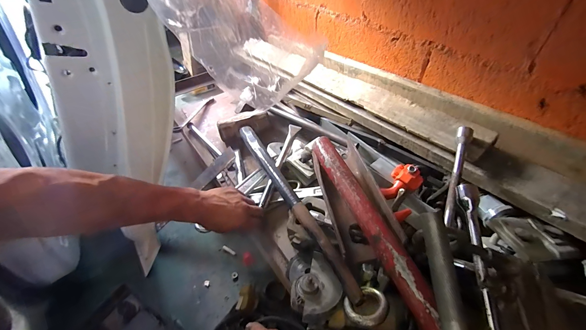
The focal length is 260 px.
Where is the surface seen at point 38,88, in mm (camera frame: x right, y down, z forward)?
(-893, -267, 908)

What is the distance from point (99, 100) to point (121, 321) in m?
0.355

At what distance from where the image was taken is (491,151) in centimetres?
49.2

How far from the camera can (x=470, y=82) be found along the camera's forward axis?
0.550m

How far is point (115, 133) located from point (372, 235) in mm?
494

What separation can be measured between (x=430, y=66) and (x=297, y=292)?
0.570m

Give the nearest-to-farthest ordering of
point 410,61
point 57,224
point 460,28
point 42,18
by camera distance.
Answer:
point 57,224 → point 42,18 → point 460,28 → point 410,61

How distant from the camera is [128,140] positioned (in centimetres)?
49.0

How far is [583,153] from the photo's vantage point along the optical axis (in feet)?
1.393

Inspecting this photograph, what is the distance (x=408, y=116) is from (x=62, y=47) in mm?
629

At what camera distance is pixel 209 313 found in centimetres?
55.9

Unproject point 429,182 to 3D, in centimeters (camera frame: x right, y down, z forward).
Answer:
(29.7, 3.8, 56.1)

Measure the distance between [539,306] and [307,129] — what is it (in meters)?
0.558

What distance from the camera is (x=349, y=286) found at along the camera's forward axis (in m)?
0.380

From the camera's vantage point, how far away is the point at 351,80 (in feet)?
2.355

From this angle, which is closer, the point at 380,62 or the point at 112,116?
the point at 112,116

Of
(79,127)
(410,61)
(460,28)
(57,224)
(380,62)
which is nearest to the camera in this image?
(57,224)

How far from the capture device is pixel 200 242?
0.683 metres

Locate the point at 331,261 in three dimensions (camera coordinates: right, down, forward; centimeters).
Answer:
(6.2, 15.5, 41.3)

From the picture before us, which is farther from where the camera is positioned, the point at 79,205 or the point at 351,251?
the point at 351,251

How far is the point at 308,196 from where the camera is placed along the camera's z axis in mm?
592

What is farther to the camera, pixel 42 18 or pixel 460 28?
pixel 460 28

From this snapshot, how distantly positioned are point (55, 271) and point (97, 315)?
176 millimetres
